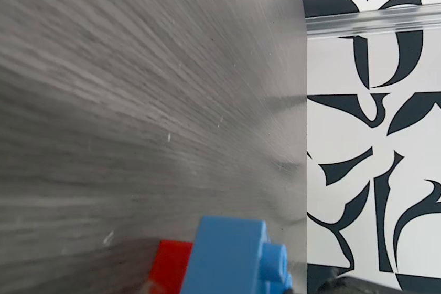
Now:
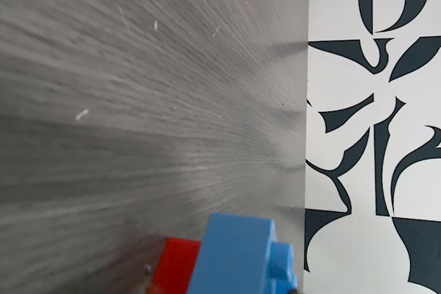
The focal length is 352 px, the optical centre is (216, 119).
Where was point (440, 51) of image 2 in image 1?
[435, 106]
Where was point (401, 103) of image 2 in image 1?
[399, 156]
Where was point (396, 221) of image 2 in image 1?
[400, 277]
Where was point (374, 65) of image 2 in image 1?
[372, 119]
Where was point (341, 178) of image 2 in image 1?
[343, 232]
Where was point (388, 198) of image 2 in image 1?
[391, 254]
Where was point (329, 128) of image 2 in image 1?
[329, 180]
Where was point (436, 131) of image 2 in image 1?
[435, 185]
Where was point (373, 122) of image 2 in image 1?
[372, 175]
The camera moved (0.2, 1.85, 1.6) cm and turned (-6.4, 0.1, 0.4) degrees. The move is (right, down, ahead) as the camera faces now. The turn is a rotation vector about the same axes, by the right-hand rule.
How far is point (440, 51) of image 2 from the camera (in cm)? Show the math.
Same point in image 1: (435, 106)
Lens distortion: small, but non-square pixels can throw off triangulation
Estimated depth ≈ 67.5 cm
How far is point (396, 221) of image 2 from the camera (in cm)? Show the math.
Same point in image 1: (400, 277)
Lens distortion: small, but non-square pixels can throw off triangulation
Estimated depth ≈ 65.5 cm
